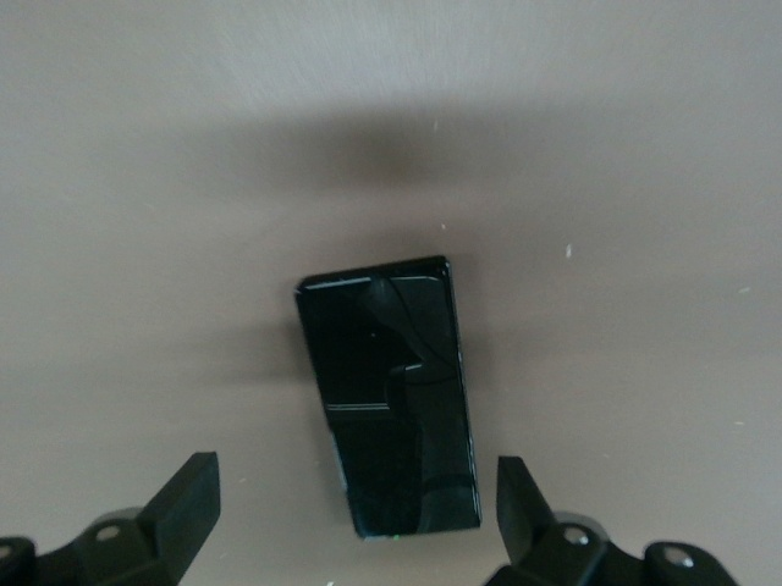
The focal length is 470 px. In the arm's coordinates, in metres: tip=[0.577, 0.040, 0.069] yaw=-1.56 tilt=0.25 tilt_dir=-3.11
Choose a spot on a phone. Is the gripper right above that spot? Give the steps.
Phone: at (387, 393)
Where the gripper would land: (368, 376)
Gap right in the image ≈ 0.009 m
Gap up in the image ≈ -0.010 m
Image right, in the arm's axes = (cos(yaw), sin(yaw)) = (cos(-1.56), sin(-1.56)) = (0.011, -1.000)
Image up, in the arm's axes = (-sin(yaw), cos(yaw)) = (1.000, 0.011)
Move = gap right × image right + gap up × image up = 0.009 × (0.011, -1.000) + (-0.010) × (1.000, 0.011) = (-0.010, -0.009) m
Target = tip + move = (0.577, 0.040) + (-0.010, -0.009) = (0.567, 0.031) m
Distance to move = √((-0.010)² + (-0.009)²) = 0.013 m
Lined up (within 0.02 m)? 0.013 < 0.02, so yes
